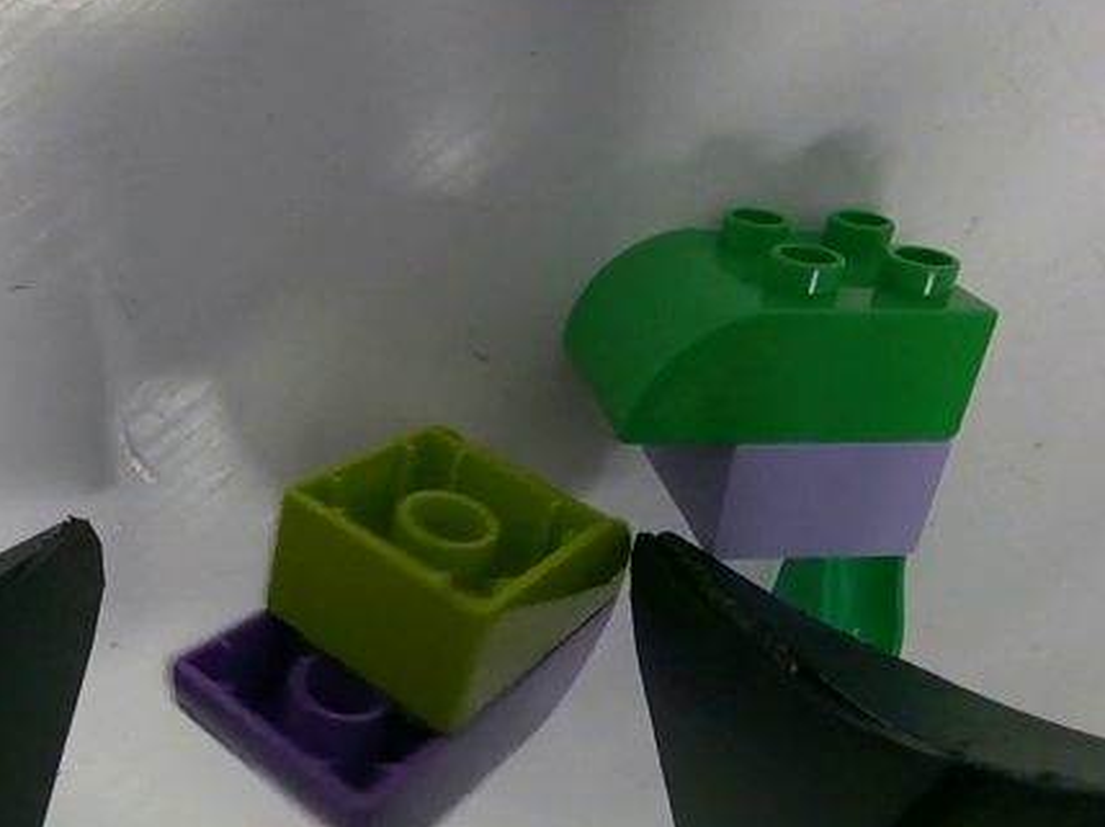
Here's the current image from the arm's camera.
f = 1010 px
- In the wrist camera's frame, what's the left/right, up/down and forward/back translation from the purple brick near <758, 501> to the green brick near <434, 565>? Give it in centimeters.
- 4.5 centimetres to the left; 0.7 centimetres down; 1.2 centimetres back
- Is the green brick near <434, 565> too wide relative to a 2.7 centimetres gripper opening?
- Yep
